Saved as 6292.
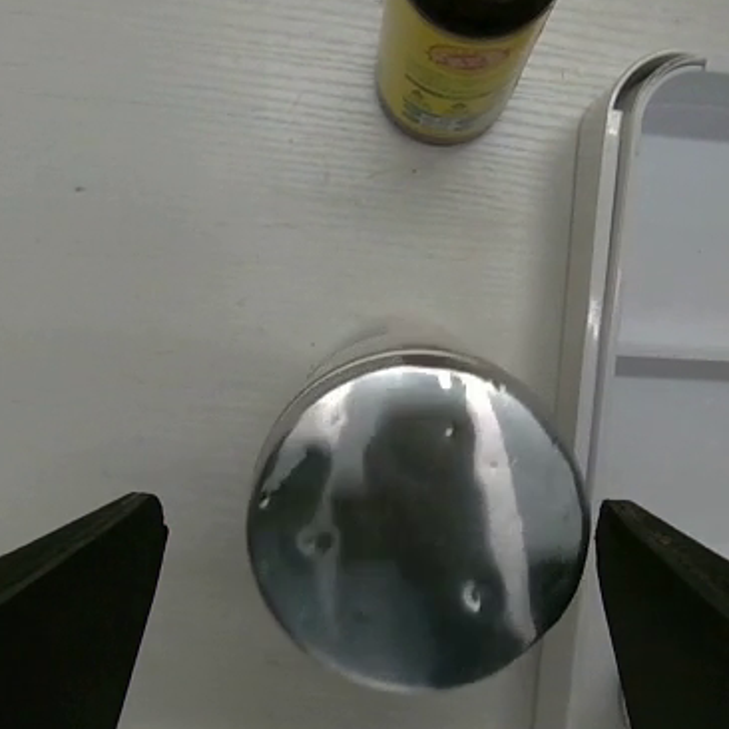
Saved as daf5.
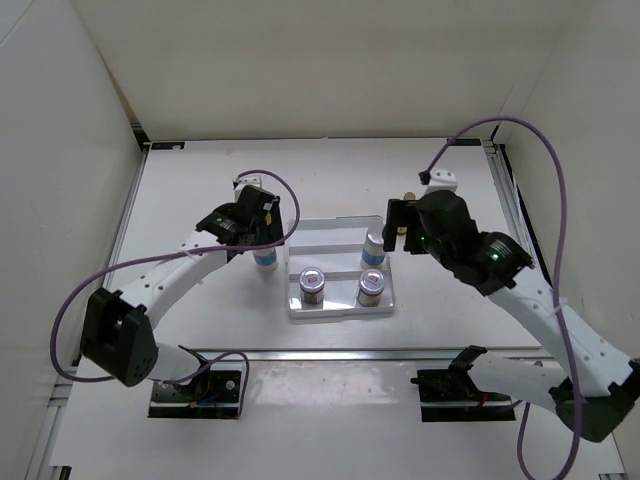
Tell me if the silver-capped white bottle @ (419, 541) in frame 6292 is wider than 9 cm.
no

